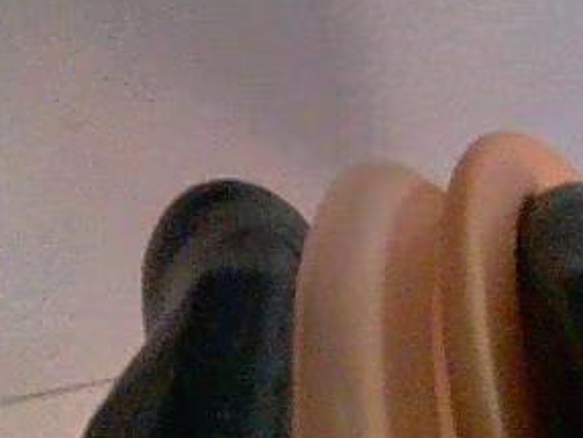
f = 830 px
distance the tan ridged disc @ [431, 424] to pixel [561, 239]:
24 millimetres
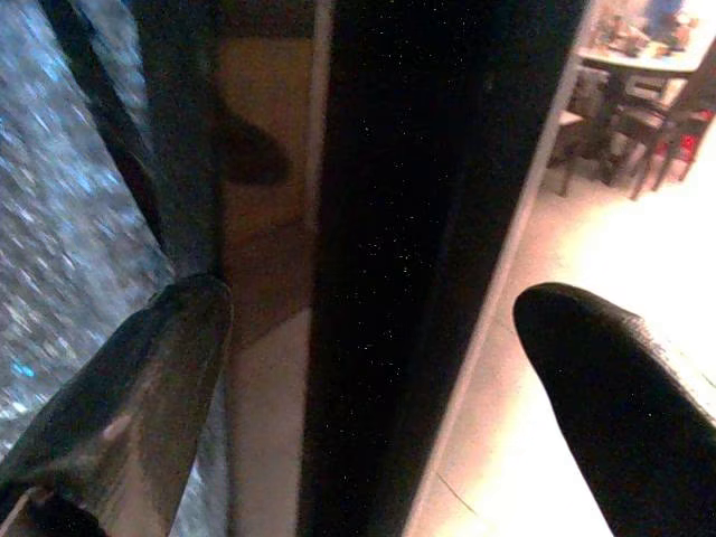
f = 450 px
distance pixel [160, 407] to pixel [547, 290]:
75 millimetres
